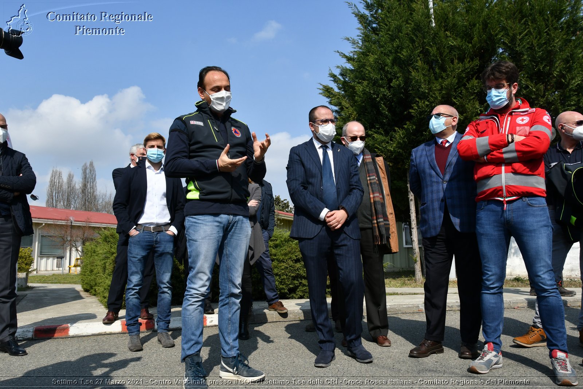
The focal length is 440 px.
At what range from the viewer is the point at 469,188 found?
4133 millimetres

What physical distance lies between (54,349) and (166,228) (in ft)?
5.43

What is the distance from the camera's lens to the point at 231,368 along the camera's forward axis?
3.37m

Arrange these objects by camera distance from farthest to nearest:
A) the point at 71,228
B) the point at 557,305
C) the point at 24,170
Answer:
the point at 71,228, the point at 24,170, the point at 557,305

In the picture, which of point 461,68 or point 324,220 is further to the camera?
point 461,68

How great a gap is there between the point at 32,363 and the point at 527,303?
651 centimetres

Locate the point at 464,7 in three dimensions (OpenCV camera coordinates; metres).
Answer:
(4.85, -5.25, 12.40)

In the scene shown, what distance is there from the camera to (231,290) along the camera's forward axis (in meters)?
3.54

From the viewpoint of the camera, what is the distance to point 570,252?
14.0 metres

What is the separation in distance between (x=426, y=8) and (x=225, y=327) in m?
11.3

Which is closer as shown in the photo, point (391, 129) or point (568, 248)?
point (568, 248)

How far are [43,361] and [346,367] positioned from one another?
9.19ft

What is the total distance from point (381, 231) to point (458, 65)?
27.9ft

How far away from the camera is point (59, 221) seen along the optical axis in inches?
1092

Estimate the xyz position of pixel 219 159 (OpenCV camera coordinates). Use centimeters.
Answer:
(-54, -26, 334)

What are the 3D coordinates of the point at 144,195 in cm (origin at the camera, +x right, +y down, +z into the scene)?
(-166, 1, 498)

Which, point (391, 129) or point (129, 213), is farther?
point (391, 129)

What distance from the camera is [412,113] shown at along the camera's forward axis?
12.1 metres

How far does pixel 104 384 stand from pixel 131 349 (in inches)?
46.7

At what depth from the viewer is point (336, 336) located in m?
5.06

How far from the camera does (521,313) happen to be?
616 cm

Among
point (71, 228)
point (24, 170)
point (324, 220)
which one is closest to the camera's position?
point (324, 220)

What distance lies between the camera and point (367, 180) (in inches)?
196
